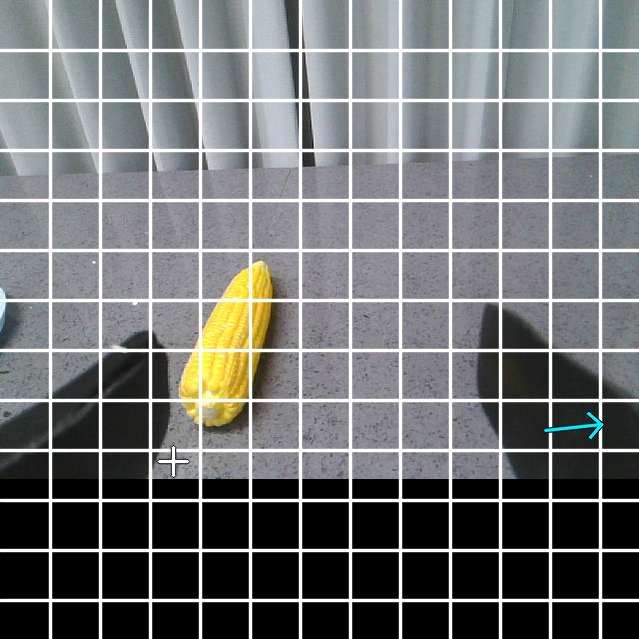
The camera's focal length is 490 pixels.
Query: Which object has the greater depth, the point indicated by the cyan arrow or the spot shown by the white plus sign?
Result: The spot shown by the white plus sign.
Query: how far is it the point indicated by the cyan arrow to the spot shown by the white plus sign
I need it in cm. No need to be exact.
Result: Approximately 33 centimetres.
